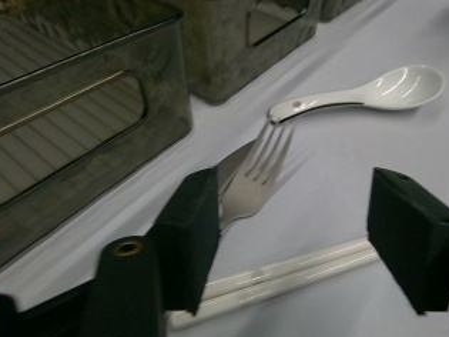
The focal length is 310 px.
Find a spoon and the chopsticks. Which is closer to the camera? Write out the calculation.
Spoon: at (364, 94), depth ≈ 23.3 cm
Chopsticks: at (308, 269), depth ≈ 15.7 cm
Depths: 15.7 < 23.3
Answer: chopsticks
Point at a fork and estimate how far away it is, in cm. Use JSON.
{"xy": [254, 183], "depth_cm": 18.7}
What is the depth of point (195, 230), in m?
0.074
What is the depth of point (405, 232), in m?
0.079
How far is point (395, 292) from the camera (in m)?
0.153
